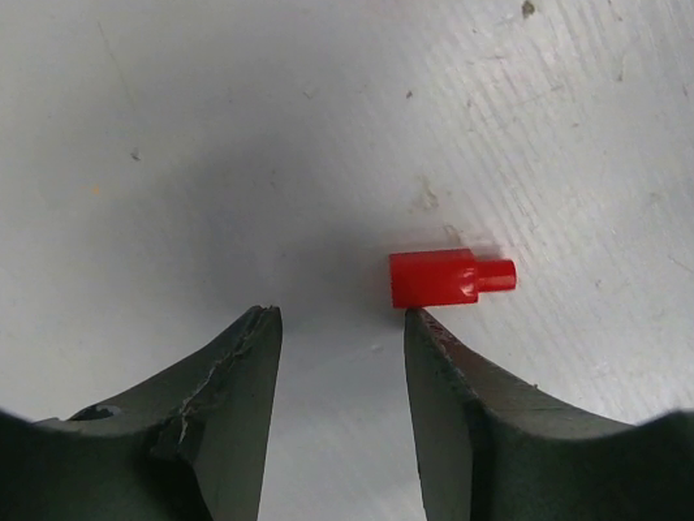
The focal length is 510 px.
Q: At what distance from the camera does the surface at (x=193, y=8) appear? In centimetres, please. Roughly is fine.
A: 13 centimetres
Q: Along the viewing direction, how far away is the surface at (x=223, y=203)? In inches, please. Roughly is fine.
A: 6 inches
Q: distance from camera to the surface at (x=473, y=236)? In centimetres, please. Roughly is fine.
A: 14 centimetres
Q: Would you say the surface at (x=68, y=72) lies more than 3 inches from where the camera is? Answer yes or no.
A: yes
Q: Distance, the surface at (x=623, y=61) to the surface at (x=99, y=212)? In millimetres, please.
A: 147 millimetres
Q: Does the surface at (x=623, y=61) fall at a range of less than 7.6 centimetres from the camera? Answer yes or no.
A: no
